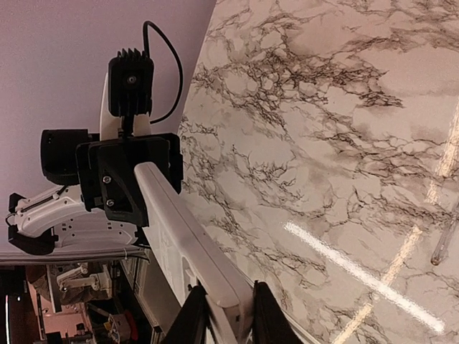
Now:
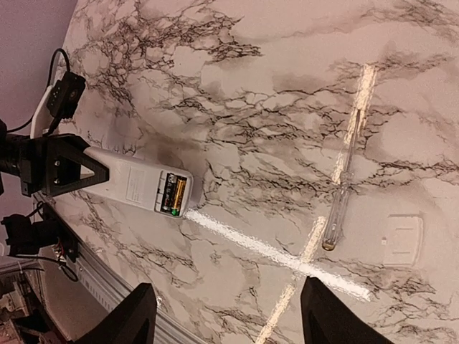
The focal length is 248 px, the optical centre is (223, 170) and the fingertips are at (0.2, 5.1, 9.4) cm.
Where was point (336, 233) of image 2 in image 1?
[443, 253]
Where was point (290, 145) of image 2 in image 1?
[420, 183]
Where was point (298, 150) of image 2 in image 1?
[425, 187]
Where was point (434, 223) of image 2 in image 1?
out of view
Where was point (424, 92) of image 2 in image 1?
out of view
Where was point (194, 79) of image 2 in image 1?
[347, 118]
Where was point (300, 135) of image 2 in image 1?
[427, 175]
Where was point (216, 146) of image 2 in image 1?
[363, 176]
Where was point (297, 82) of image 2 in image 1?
[429, 133]
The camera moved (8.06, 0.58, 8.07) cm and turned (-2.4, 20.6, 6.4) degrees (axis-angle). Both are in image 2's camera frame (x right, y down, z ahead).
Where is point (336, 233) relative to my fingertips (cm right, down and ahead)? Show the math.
Match in image 1: (443, 253)
Lens distortion: too large to triangulate
Depth by eye ≈ 21.4 cm
Right of the camera ≈ 10.8 cm
Down from the camera ≈ 6.1 cm
Offset = (right, down, depth) − fingertips = (10.8, 6.1, 21.4) − (0.2, 5.1, 9.4) = (10.6, 1.0, 12.0) cm
Would the fingertips close on that exact spot? no
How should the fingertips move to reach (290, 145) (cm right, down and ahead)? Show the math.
Match in image 1: (420, 183)
Lens distortion: too large to triangulate
Depth by eye ≈ 23.3 cm
Right of the camera ≈ 6.5 cm
Down from the camera ≈ -2.4 cm
Offset = (right, down, depth) − fingertips = (6.5, -2.4, 23.3) − (0.2, 5.1, 9.4) = (6.3, -7.5, 13.9) cm
Would the fingertips close on that exact spot? no
